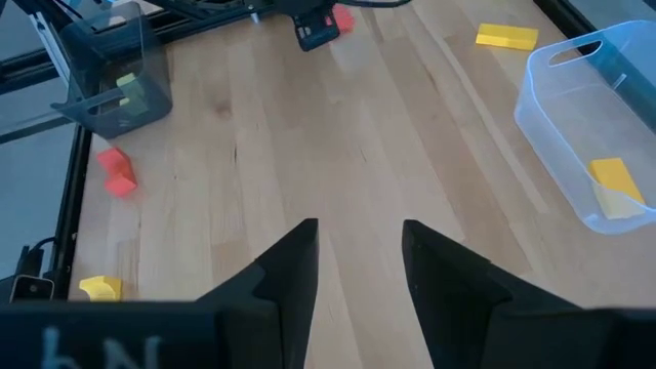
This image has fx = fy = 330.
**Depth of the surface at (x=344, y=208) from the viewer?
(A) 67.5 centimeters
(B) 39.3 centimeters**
(B) 39.3 centimeters

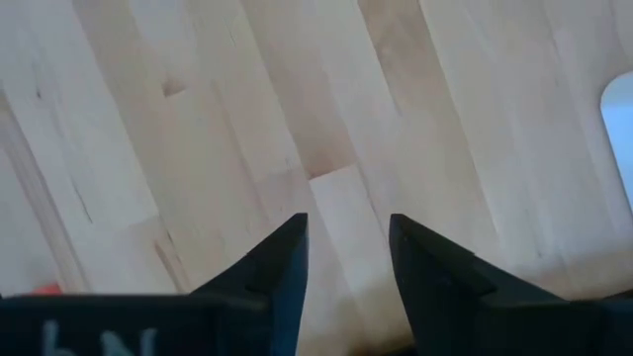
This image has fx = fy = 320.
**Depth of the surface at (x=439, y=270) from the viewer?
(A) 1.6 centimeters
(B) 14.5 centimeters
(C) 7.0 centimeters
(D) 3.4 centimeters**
(C) 7.0 centimeters

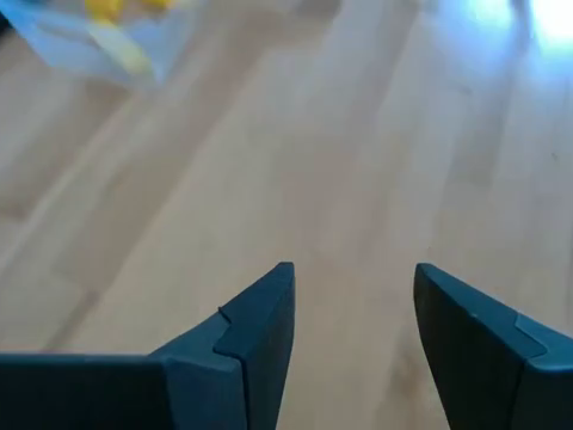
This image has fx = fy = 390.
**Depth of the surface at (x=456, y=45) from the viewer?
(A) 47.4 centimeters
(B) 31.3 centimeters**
(A) 47.4 centimeters

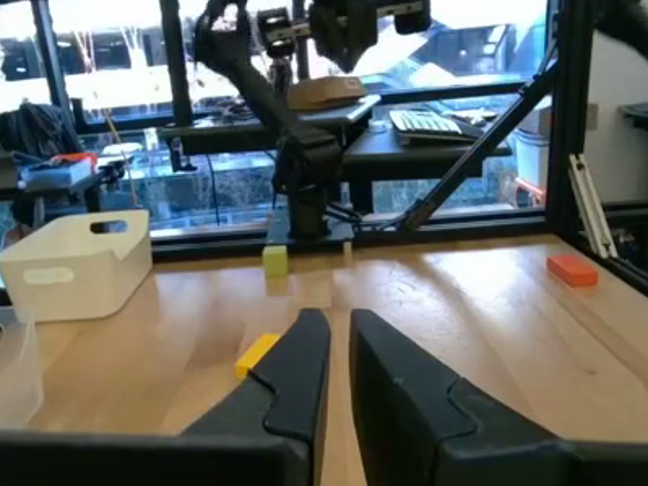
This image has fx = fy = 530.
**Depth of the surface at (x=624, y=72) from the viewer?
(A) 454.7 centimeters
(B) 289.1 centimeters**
(B) 289.1 centimeters

